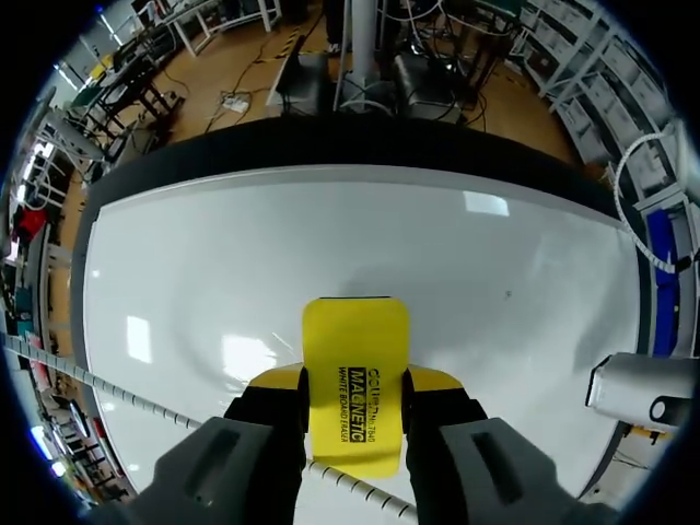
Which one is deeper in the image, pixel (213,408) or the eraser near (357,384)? pixel (213,408)
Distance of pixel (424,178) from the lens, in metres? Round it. 0.17
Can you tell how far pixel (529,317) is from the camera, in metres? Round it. 0.15
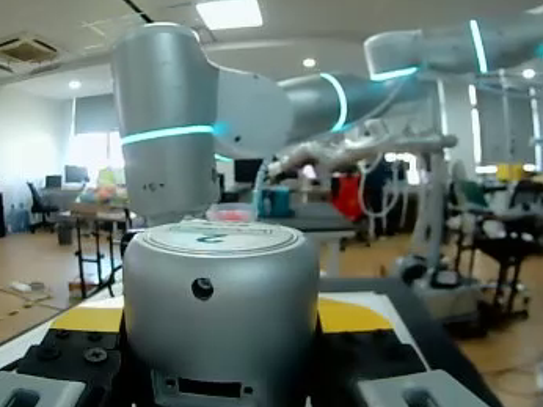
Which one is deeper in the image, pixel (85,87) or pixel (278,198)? pixel (85,87)
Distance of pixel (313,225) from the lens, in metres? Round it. 1.66
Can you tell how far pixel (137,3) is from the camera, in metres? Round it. 2.53
